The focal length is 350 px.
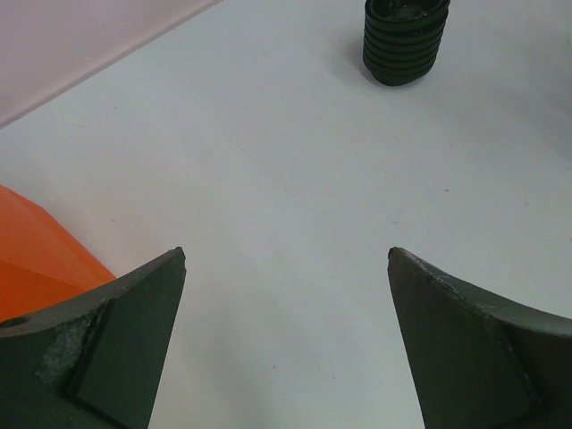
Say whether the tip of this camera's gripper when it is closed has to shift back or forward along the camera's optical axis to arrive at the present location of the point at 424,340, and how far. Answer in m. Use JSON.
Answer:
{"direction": "back", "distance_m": 0.039}

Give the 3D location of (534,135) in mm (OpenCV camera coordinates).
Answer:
(278, -93, 392)

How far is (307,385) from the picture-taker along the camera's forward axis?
314 millimetres

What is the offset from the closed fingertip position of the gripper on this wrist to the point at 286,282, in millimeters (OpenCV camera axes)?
(-1, 49, 205)

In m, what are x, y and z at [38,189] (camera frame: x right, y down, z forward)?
(-0.316, -0.036, 0.436)

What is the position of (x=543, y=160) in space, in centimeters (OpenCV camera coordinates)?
(27.9, -6.2, 37.8)

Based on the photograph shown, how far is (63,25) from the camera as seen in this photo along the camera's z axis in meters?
0.466

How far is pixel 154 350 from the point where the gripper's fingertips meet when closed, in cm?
6.1

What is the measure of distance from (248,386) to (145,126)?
1.125 feet

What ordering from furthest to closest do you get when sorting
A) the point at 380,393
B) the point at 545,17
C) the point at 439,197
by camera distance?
the point at 545,17 → the point at 439,197 → the point at 380,393

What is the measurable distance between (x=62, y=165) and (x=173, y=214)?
0.179 metres

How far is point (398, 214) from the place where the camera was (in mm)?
371

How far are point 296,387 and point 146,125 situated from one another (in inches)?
14.40

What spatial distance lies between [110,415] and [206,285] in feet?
0.909

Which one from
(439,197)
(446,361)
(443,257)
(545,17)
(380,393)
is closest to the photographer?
(446,361)

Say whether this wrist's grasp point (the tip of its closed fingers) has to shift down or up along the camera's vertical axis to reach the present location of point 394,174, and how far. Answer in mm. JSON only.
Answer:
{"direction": "up", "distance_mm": 65}

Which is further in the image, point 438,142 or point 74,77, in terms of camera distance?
point 74,77

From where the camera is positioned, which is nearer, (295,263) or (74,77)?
(295,263)

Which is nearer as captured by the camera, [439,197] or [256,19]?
[439,197]

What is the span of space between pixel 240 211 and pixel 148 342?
284mm

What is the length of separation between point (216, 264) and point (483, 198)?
292mm

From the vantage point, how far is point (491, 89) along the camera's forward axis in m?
0.423

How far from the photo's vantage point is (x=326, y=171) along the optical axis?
1.318 feet

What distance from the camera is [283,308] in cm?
34.4

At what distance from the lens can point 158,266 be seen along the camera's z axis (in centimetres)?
12.2

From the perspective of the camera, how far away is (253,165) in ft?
1.361

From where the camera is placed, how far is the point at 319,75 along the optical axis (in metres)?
0.461
